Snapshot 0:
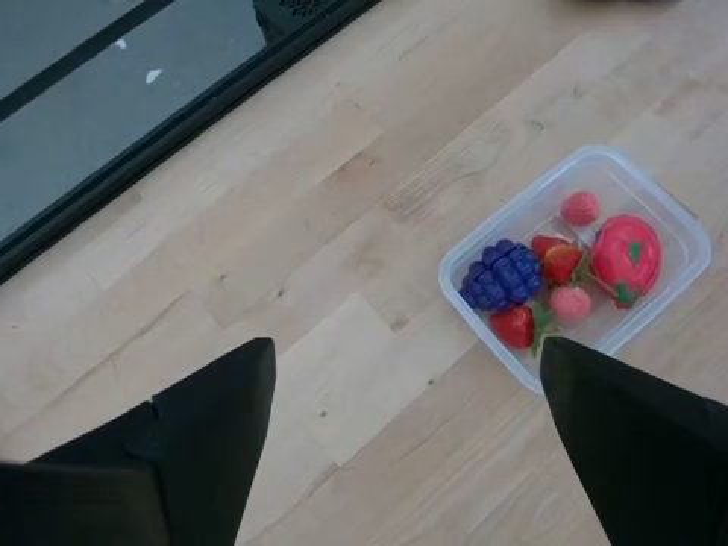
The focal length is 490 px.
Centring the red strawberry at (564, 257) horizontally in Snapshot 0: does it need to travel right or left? left
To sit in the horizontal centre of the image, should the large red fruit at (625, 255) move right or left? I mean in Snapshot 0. left
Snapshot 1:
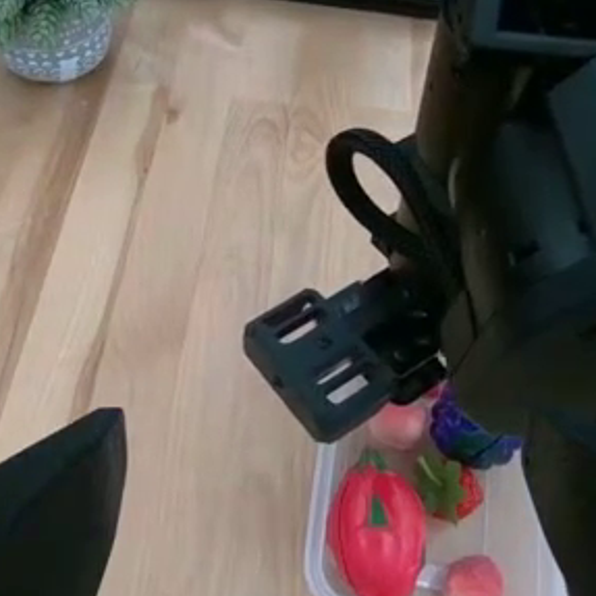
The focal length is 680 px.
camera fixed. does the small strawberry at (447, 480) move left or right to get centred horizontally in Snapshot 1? left
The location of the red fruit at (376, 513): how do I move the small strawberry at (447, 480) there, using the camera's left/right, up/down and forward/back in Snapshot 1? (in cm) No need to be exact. left: 4, down: 1, back: 3
